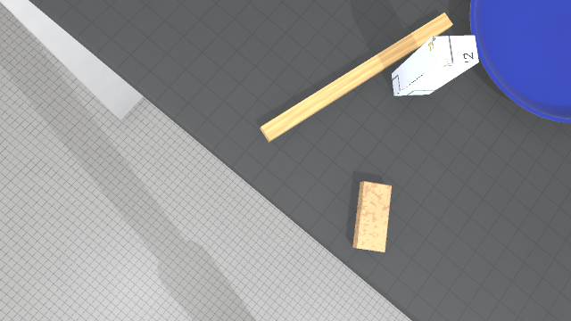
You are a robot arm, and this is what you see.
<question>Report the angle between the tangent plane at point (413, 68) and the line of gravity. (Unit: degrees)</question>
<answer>0</answer>
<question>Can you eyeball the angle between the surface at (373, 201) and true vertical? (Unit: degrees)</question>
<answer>90</answer>
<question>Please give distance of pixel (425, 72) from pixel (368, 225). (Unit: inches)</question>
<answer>5.5</answer>
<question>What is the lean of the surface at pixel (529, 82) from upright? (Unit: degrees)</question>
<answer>90</answer>
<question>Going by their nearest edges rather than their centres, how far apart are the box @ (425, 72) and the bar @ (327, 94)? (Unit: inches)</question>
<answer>0.3</answer>
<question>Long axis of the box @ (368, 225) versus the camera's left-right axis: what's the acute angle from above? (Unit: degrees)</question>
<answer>82</answer>
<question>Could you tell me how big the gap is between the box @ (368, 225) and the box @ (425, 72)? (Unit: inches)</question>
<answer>3.5</answer>
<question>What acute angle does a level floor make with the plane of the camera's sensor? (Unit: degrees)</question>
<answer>12</answer>
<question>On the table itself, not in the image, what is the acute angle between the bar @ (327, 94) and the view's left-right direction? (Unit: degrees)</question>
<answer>34</answer>
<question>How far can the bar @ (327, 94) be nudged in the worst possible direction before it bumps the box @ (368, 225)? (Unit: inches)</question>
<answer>3.0</answer>
